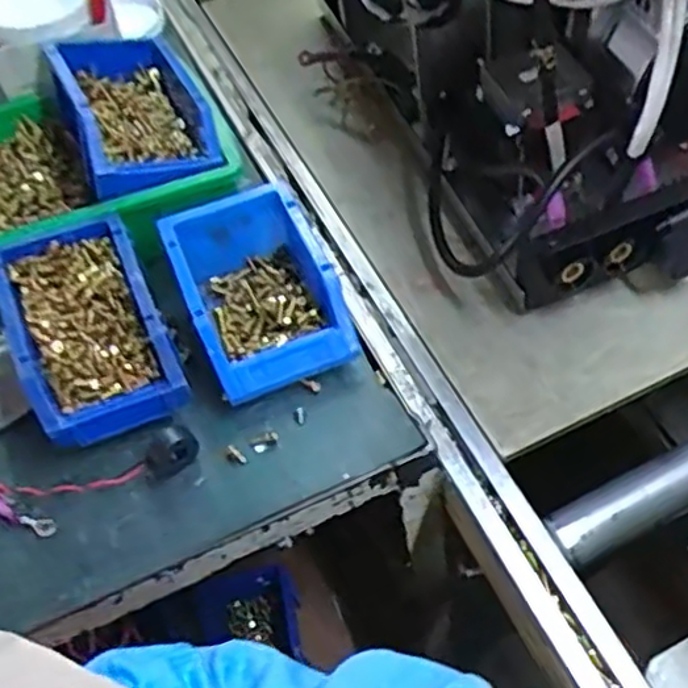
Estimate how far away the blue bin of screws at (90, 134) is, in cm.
67.3
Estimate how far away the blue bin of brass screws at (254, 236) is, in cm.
62.8
